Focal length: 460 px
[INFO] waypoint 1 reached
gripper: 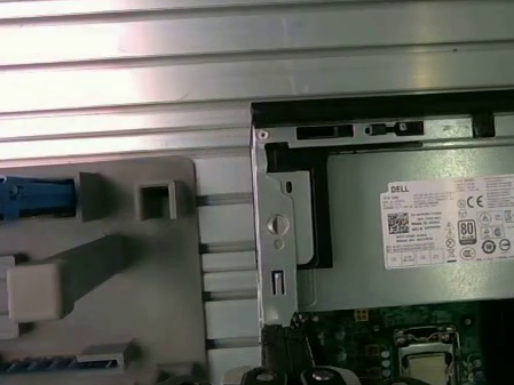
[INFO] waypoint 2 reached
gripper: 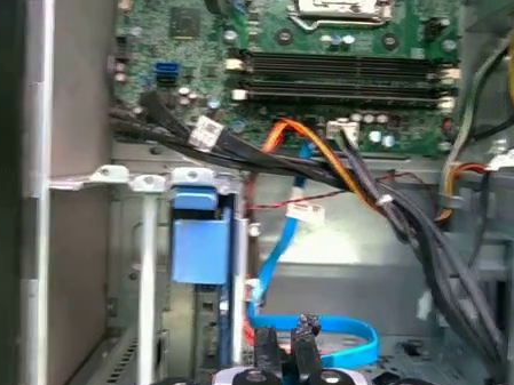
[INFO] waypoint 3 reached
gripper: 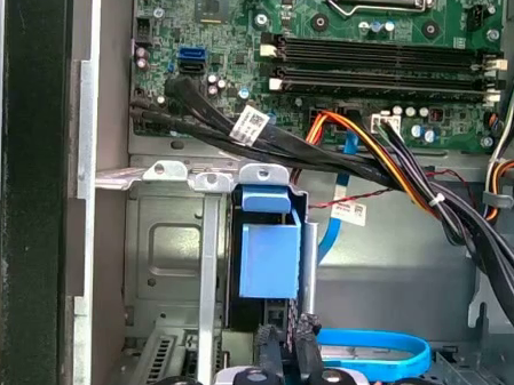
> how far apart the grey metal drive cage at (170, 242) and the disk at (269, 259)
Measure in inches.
6.5
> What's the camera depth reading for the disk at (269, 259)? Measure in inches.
6.4
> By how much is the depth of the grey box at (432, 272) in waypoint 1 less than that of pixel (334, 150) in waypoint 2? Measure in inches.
2.6
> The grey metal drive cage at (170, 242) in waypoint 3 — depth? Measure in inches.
12.4
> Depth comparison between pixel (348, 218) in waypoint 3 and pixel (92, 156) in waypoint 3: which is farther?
pixel (348, 218) in waypoint 3
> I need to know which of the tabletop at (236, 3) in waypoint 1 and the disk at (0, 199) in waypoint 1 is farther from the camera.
tabletop
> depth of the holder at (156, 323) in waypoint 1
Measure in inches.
14.7
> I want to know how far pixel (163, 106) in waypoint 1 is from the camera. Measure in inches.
14.8
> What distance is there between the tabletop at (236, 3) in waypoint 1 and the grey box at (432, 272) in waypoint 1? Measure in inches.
10.6
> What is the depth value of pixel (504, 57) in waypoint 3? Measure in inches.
12.3
